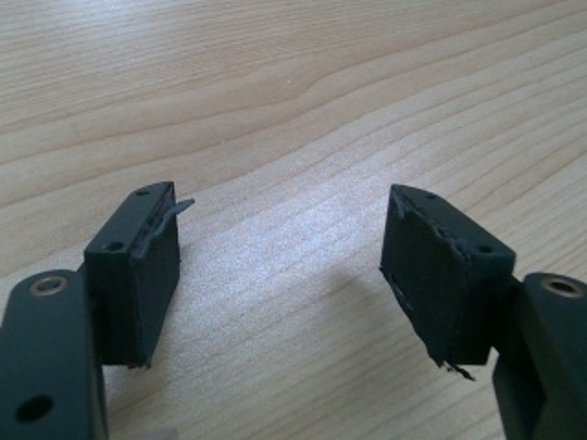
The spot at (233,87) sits 6 in from the camera.
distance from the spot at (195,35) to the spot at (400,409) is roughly 6 in
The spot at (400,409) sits 4 in from the camera.
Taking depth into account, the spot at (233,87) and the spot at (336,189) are 2 in apart.
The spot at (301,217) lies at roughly 5 in from the camera.
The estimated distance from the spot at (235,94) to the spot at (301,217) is 2 in.
